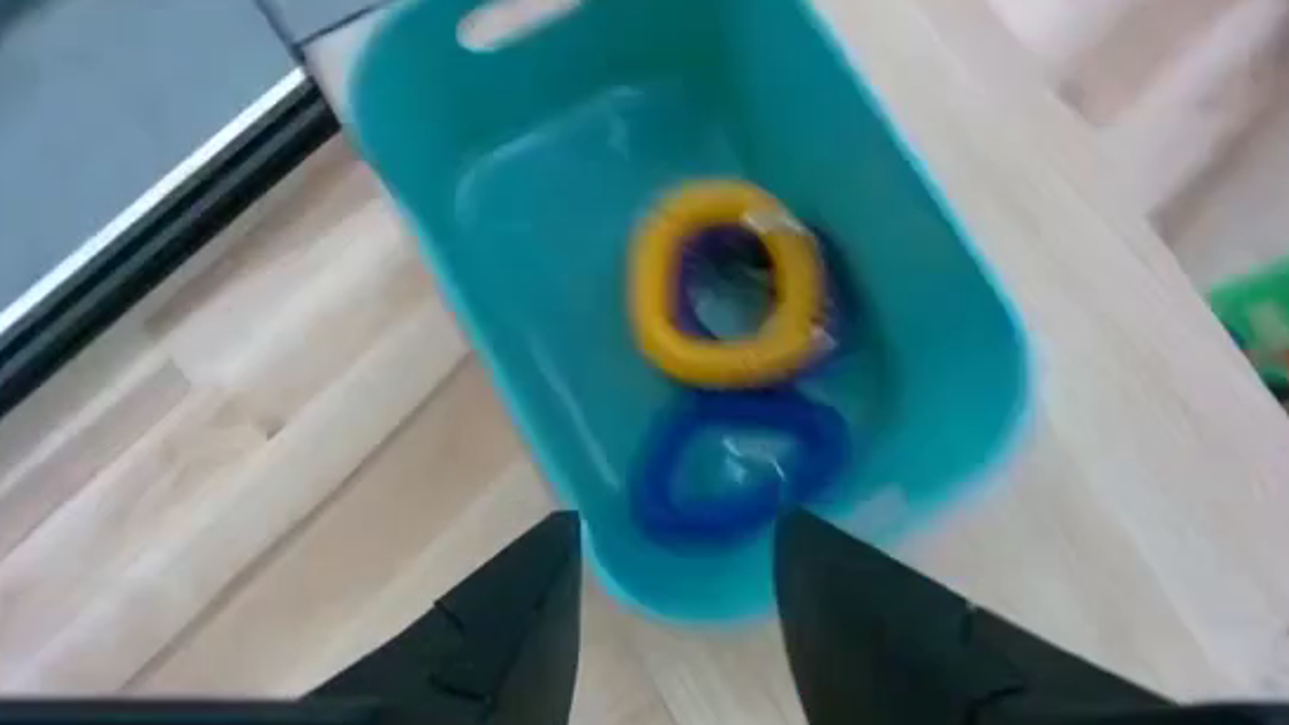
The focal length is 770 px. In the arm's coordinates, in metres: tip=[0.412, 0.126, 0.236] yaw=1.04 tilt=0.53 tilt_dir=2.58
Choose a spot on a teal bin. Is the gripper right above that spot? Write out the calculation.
Teal bin: pixel (530, 185)
Spot straight below the gripper: (632, 544)
Offset right in the image: about -0.036 m
Offset up in the image: about 0.115 m
Image right, in the arm's axes = (cos(yaw), sin(yaw)) = (cos(1.04), sin(1.04)) = (0.506, 0.862)
Image up, in the arm's axes = (-sin(yaw), cos(yaw)) = (-0.862, 0.506)
Move = offset right * image right + offset up * image up = -0.036 * (0.506, 0.862) + 0.115 * (-0.862, 0.506) = (-0.117, 0.027) m
New position = tip + move = (0.412, 0.126) + (-0.117, 0.027) = (0.295, 0.153) m
Distance to move = sqrt((-0.117)^2 + 0.027^2) = 0.120 m
Lined up (within 0.02 m)? 0.120 >= 0.02, so no
